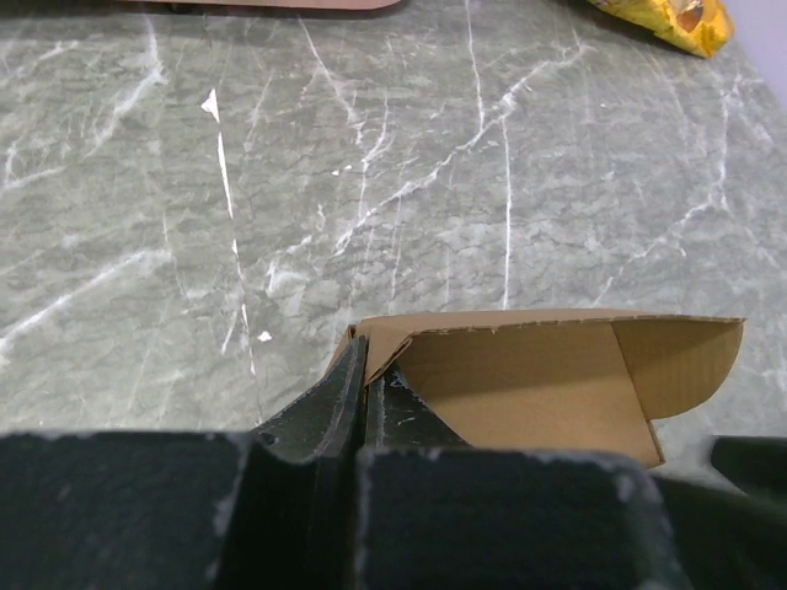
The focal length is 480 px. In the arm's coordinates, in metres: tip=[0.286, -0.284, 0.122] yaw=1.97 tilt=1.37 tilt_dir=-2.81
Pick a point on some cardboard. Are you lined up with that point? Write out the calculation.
Cardboard: at (542, 377)
Spot straight below the gripper: (372, 355)
Offset right in the image: about 0.067 m
Offset up in the image: about 0.002 m
Image right, in the arm's axes = (cos(yaw), sin(yaw)) = (cos(1.97), sin(1.97)) = (-0.389, 0.921)
Image up, in the arm's axes = (-sin(yaw), cos(yaw)) = (-0.921, -0.389)
Move = offset right * image right + offset up * image up = 0.067 * (-0.389, 0.921) + 0.002 * (-0.921, -0.389) = (-0.028, 0.061) m
Goal = tip + move = (0.286, -0.284) + (-0.028, 0.061) = (0.258, -0.223) m
Distance to move = sqrt((-0.028)^2 + 0.061^2) = 0.067 m
Lined up (within 0.02 m)? 0.067 >= 0.02, so no
